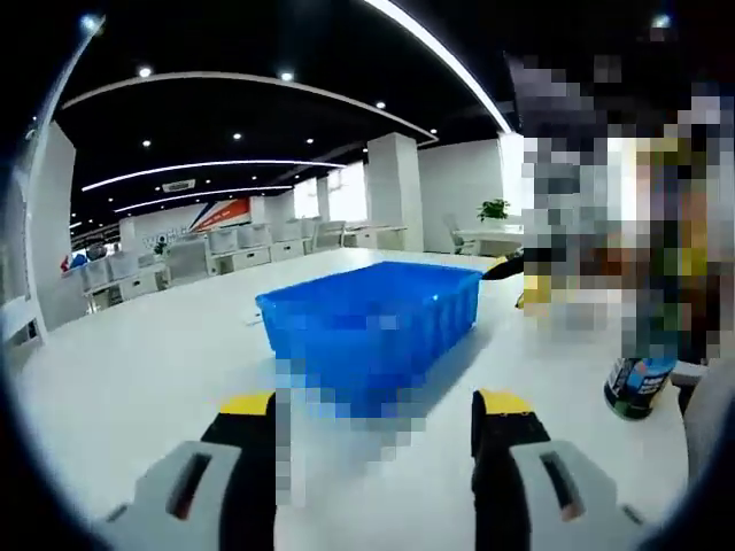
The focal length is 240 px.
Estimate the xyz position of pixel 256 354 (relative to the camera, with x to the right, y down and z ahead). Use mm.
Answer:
(-147, 92, 265)

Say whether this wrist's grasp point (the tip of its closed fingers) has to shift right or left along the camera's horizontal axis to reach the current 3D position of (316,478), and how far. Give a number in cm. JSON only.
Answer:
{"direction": "left", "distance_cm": 3.5}

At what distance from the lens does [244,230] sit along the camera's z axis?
6.753 feet

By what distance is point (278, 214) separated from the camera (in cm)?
598.5

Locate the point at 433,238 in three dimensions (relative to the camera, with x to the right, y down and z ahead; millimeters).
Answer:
(1260, -904, 5097)

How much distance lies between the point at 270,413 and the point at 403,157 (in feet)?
15.201

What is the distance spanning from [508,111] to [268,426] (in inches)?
172.97

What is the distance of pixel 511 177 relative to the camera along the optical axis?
3.632m

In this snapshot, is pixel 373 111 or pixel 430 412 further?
pixel 373 111

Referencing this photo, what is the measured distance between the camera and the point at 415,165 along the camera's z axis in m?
4.293

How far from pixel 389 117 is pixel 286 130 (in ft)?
6.004

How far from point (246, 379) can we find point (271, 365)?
0.036 metres

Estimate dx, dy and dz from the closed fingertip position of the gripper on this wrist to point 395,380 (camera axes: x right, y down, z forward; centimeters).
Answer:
(1.9, 3.2, 6.2)

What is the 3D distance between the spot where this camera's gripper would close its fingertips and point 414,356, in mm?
84

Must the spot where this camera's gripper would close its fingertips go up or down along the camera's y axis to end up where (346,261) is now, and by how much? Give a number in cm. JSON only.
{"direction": "up", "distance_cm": 12.0}

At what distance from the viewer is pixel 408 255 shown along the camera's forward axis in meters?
0.912

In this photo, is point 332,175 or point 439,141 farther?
point 332,175

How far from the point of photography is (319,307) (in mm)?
305

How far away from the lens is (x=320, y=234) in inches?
104.88

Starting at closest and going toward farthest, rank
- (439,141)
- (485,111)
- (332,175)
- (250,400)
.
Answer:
(250,400) → (485,111) → (439,141) → (332,175)

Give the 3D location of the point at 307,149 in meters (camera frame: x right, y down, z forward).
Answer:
(-1.469, -2.805, 4.536)

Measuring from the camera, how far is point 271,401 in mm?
93

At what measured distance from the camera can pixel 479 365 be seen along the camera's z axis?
22.0cm

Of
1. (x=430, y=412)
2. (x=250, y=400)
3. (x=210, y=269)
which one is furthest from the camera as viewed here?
(x=210, y=269)

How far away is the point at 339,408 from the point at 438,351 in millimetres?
115

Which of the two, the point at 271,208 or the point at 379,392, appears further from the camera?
the point at 271,208

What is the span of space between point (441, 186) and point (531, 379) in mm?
5133
